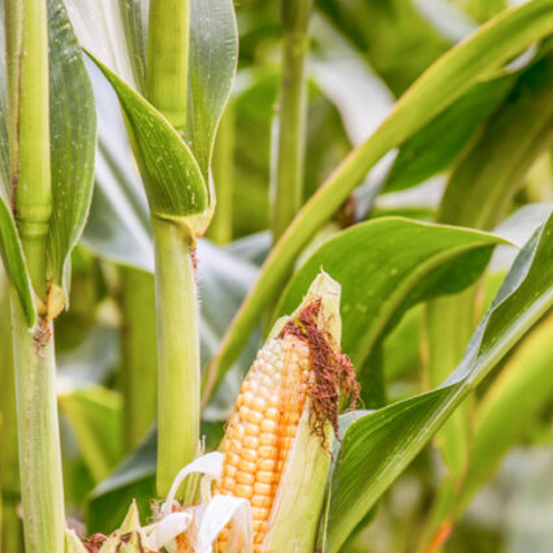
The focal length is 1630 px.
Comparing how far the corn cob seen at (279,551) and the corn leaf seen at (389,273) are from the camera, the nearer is the corn cob.
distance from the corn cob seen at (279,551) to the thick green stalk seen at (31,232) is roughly 158 millimeters
